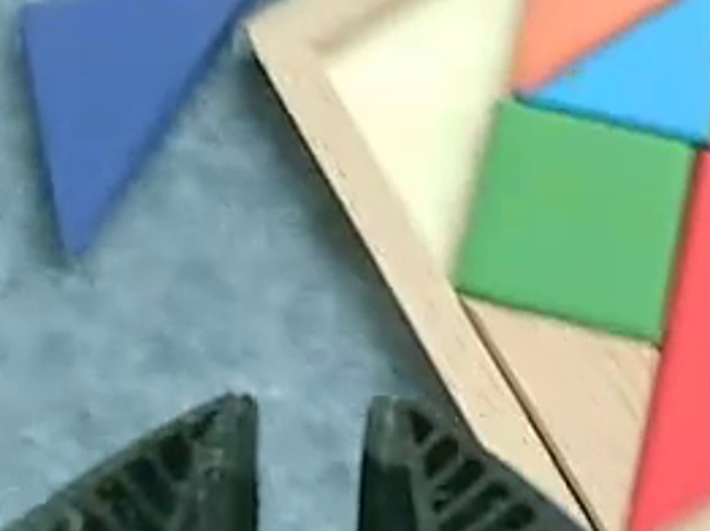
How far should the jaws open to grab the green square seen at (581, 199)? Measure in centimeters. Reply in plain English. The real width of the green square seen at (581, 199) is roughly 3.6 centimeters.
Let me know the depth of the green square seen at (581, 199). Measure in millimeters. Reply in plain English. Measured from the camera, the green square seen at (581, 199) is 214 millimeters away.
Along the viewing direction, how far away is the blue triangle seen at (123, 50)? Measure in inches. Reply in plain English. The blue triangle seen at (123, 50) lies at roughly 9.0 inches from the camera.
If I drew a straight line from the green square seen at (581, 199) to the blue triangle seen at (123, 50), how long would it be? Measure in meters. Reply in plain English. Taking depth into account, the green square seen at (581, 199) and the blue triangle seen at (123, 50) are 0.088 meters apart.
